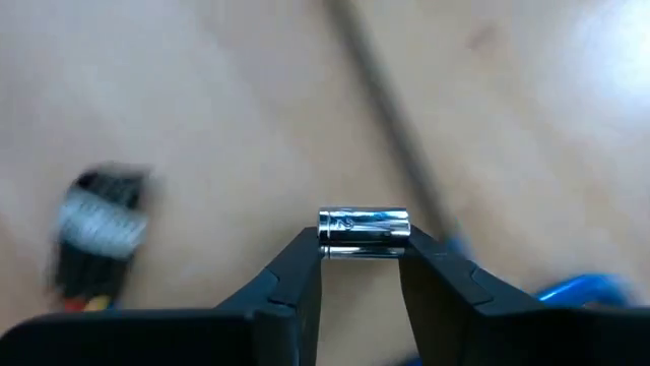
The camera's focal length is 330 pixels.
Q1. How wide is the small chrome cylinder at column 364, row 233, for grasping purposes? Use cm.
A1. 1.5

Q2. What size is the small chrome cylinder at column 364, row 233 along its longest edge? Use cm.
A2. 2.7

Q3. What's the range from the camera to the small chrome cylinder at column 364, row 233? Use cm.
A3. 9.6

